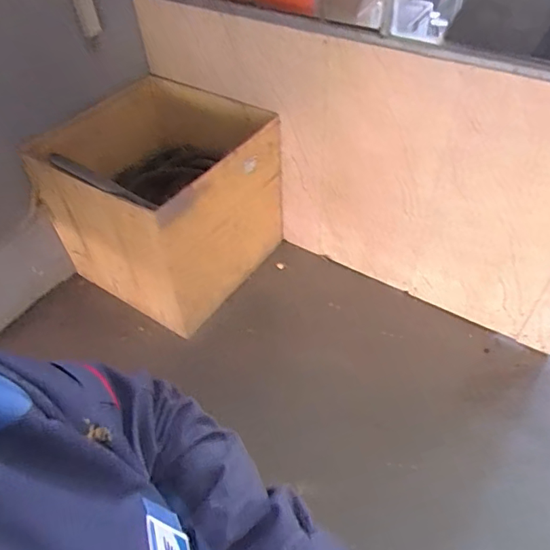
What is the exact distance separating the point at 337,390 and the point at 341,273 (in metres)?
0.466

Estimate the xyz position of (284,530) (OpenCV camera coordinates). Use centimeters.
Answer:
(0.7, 18.4, 34.4)

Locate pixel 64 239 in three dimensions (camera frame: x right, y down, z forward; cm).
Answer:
(-79.6, -13.5, 180.4)

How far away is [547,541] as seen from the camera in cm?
127.5

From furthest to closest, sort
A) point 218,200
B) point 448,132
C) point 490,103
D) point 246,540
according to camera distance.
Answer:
point 218,200 > point 448,132 > point 490,103 > point 246,540

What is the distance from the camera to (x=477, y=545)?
1327 mm

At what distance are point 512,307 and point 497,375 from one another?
0.748 feet

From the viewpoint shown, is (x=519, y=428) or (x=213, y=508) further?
(x=519, y=428)

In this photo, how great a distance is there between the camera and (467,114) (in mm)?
1278

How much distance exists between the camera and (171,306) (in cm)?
164.0

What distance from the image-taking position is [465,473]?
1.445 meters

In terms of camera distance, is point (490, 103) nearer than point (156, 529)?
No

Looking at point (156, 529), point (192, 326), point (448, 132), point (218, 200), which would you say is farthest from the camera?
point (192, 326)

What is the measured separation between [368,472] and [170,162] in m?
1.323

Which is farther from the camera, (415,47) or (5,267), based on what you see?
(5,267)

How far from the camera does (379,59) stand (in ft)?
4.430

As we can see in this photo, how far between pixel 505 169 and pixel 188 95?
3.750 feet

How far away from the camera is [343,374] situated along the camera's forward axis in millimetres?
1750

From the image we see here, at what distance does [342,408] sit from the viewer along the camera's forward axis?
1691 millimetres

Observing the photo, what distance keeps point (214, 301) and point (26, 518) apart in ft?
5.041

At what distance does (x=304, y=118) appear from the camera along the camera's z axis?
1.693 metres

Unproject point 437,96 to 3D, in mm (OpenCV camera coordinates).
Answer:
(444, -487, 1301)

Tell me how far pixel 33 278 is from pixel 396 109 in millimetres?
1485
